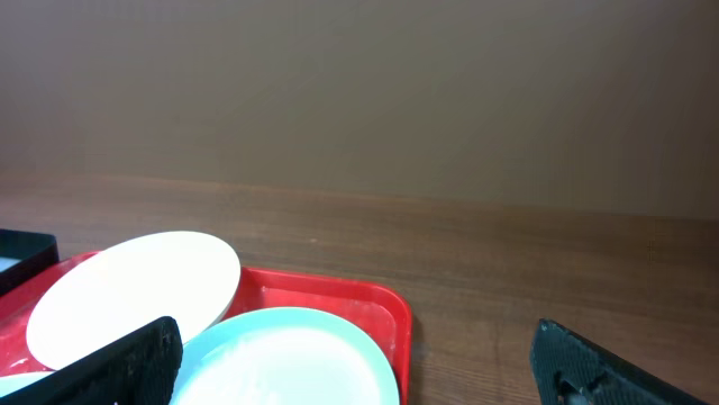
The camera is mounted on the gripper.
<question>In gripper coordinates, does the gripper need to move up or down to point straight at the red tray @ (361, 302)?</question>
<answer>Move down.</answer>
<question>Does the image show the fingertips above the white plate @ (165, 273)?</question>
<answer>No.</answer>
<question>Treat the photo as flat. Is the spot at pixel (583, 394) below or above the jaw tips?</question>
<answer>The spot at pixel (583, 394) appears below the jaw tips in the photo.</answer>
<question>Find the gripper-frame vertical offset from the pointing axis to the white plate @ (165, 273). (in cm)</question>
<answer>It's 17.1 cm down.</answer>
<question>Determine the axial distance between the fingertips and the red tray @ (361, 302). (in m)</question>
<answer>Around 0.231 m forward.</answer>
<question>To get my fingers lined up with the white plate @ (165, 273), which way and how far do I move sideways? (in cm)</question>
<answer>I'd say 21.5 cm left.</answer>
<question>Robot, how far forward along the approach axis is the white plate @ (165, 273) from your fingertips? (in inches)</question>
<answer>Close to 10.3 in.</answer>
